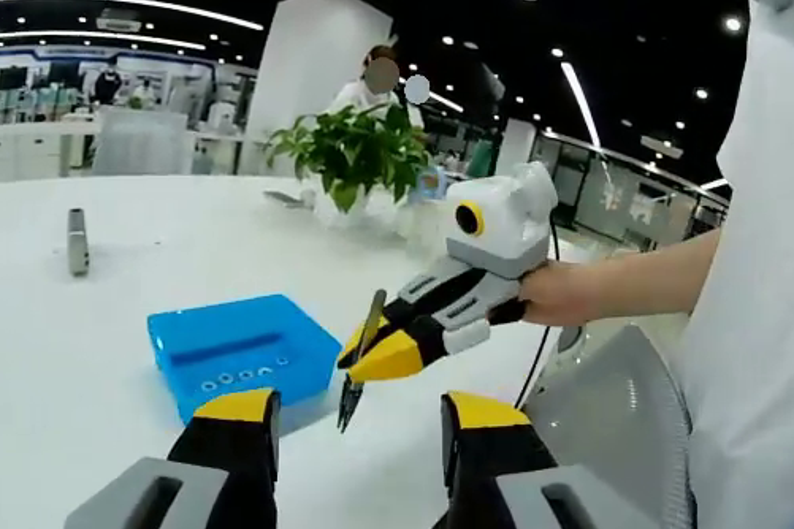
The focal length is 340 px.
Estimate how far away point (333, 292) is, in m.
0.532
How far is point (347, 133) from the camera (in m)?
0.731
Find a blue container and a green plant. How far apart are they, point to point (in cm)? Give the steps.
Blue container: at (255, 342), depth ≈ 35.7 cm
Green plant: at (357, 151), depth ≈ 71.2 cm
Gap across the image ≈ 32.2 cm
Depth gap = 71.2 - 35.7 = 35.5 cm
Straight-line distance = √(gap across the image² + depth gap²) = √(32.2² + 35.5²) = 47.9 cm
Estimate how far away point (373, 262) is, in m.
0.690
